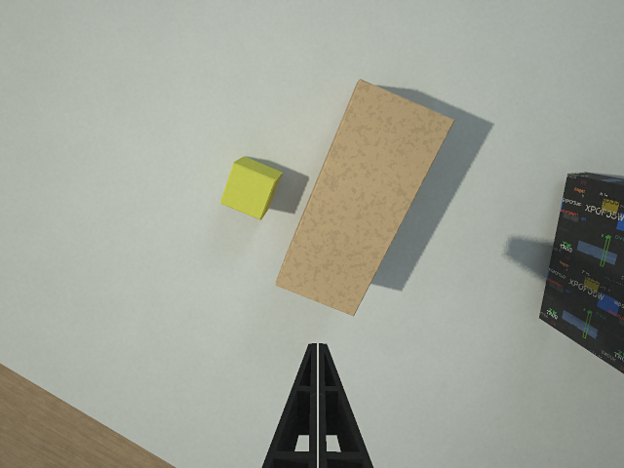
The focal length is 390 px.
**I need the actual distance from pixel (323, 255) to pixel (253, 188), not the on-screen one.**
3 inches.

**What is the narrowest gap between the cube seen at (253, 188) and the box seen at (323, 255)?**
1 inch.

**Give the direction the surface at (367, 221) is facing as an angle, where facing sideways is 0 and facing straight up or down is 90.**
90 deg.

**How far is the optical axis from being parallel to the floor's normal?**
20 deg.

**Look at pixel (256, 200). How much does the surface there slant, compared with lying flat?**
0 deg.

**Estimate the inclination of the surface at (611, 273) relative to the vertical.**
18 deg.

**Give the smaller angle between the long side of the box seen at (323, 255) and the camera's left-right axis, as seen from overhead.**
68 deg.

